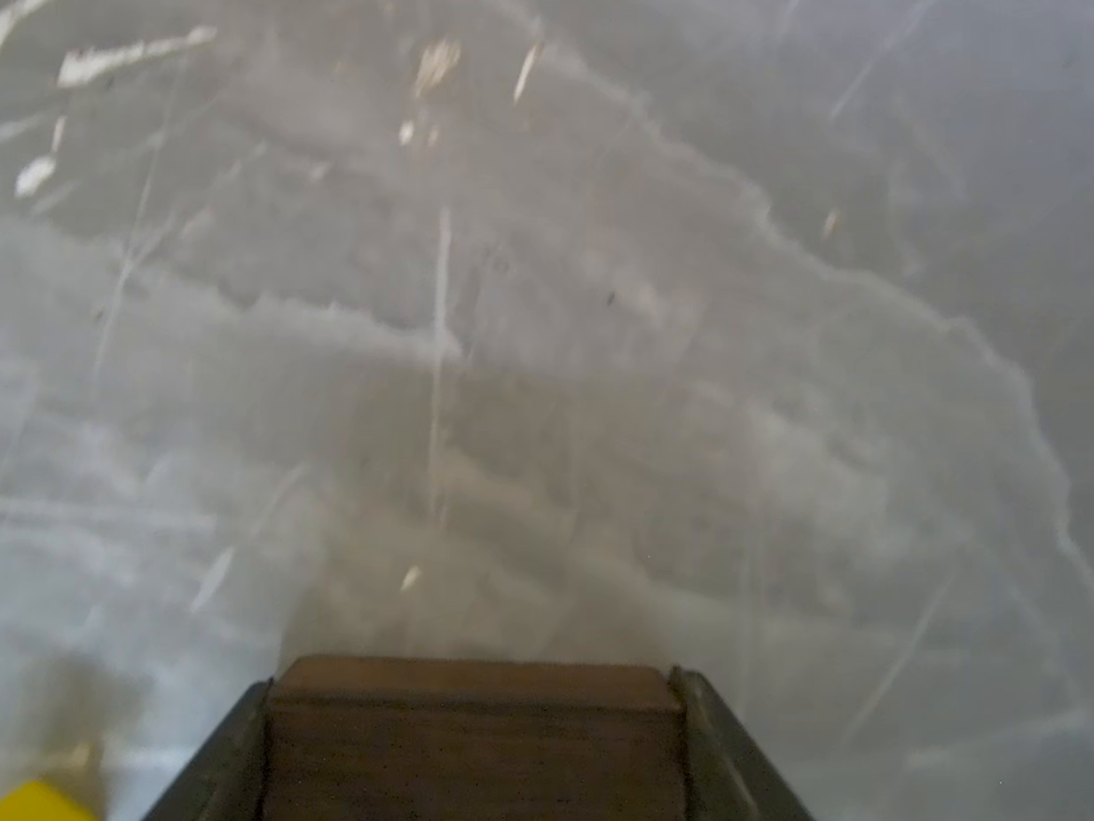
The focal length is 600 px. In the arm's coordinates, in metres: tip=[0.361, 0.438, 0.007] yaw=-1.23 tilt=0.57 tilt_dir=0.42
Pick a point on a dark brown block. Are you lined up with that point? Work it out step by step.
Dark brown block: at (473, 775)
Where the gripper would land: (465, 711)
Gap right in the image ≈ 0.001 m
Gap up in the image ≈ 0.001 m
Image right, in the arm's axes = (cos(yaw), sin(yaw)) = (cos(-1.23), sin(-1.23)) = (0.334, -0.942)
Image up, in the arm's axes = (-sin(yaw), cos(yaw)) = (0.942, 0.334)
Move = gap right · image right + gap up · image up = 0.001 · (0.334, -0.942) + 0.001 · (0.942, 0.334) = (0.001, -0.001) m
Goal = tip + move = (0.361, 0.438) + (0.001, -0.001) = (0.362, 0.437) m
Length of the move = √(0.001² + (-0.001)²) = 0.001 m
Lined up (within 0.02 m)? 0.001 < 0.02, so yes
